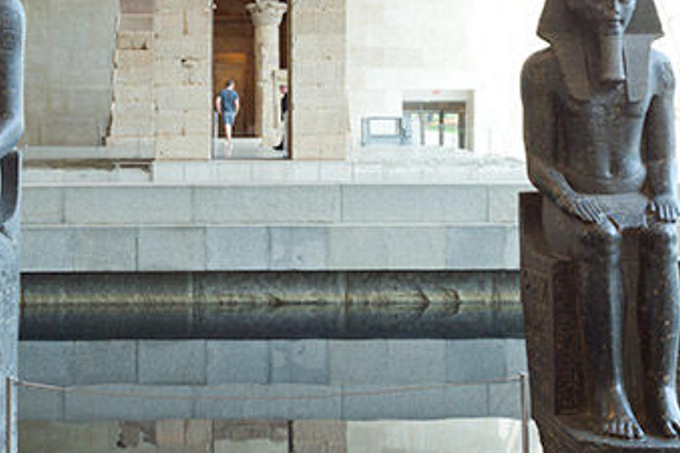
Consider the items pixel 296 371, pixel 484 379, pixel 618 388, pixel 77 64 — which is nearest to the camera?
pixel 618 388

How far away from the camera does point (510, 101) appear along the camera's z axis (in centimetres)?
2246

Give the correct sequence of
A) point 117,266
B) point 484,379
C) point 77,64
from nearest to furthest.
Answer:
1. point 484,379
2. point 117,266
3. point 77,64

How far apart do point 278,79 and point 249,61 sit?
28.7 feet

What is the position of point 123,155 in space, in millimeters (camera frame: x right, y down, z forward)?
(-3679, -1200, 16859)

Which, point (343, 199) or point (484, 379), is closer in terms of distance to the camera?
point (484, 379)

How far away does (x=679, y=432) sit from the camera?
3900 millimetres

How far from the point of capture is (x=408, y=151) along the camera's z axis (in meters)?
18.8

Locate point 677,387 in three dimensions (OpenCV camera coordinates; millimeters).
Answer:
(1342, 634, 4233)

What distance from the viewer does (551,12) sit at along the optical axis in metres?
4.31

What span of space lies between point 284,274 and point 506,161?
284 inches

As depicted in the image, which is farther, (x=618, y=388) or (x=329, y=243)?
(x=329, y=243)

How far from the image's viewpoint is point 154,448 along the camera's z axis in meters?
4.95

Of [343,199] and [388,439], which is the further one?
[343,199]

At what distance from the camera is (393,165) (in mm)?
14174

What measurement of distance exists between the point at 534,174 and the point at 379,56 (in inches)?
718

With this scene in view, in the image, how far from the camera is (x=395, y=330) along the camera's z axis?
832 cm

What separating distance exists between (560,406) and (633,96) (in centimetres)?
129

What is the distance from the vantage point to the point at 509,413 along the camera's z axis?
5.50 m

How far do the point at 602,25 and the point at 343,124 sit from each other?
8.88 meters

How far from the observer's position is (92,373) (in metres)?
6.75

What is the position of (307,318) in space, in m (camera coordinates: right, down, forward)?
(-0.28, 0.76, 8.45)

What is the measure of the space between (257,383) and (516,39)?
17.4 metres
